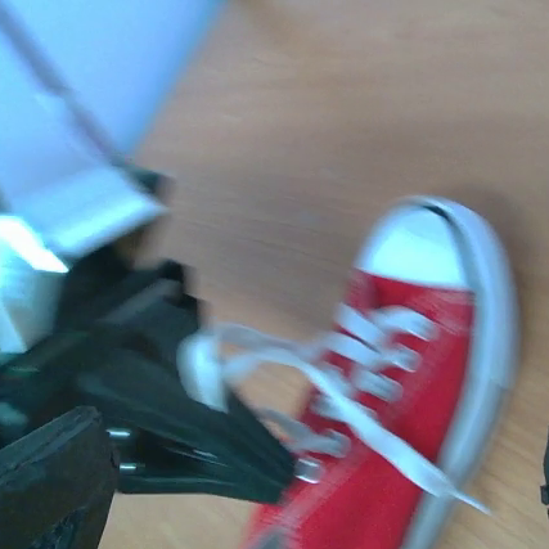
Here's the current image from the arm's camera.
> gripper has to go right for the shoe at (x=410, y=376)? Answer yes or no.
yes
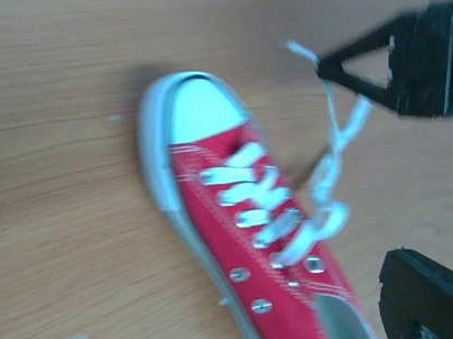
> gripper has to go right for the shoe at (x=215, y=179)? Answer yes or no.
yes
